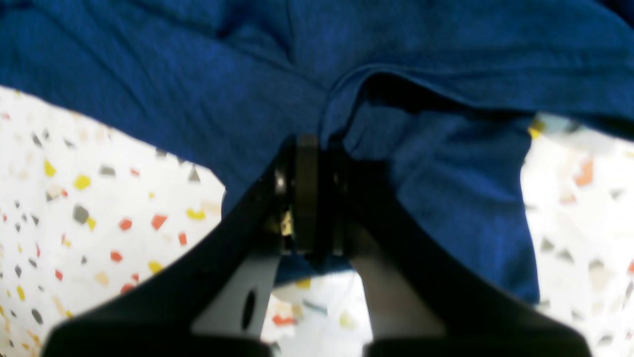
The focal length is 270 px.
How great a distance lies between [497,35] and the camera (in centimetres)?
11.3

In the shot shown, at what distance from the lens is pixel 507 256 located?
0.411 feet

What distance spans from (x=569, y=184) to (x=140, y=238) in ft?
0.787

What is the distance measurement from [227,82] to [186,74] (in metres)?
0.022

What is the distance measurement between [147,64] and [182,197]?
74 mm

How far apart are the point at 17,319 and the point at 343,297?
25.2 centimetres

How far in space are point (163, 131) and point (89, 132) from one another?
2.30 inches

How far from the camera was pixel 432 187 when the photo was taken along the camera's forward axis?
125mm

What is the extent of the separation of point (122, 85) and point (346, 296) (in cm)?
17.0

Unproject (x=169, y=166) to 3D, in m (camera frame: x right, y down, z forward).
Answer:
(-0.087, -0.007, 0.159)

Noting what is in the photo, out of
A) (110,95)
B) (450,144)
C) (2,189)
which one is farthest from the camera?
(2,189)

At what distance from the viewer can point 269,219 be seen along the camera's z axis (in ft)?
0.250

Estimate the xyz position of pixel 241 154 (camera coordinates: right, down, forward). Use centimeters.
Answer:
(-3.9, -1.2, 13.9)

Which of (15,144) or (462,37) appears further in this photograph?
(15,144)

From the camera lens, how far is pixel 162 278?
0.054m

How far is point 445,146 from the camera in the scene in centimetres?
12.2

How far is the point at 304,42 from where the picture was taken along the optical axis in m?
0.127

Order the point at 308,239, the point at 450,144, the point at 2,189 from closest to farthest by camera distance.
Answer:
1. the point at 308,239
2. the point at 450,144
3. the point at 2,189

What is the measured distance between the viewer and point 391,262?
61mm

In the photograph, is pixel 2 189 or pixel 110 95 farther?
pixel 2 189

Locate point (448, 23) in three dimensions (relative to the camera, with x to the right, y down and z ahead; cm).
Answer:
(5.6, -6.7, 11.6)

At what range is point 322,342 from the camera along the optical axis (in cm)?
16.7

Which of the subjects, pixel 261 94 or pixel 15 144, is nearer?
pixel 261 94
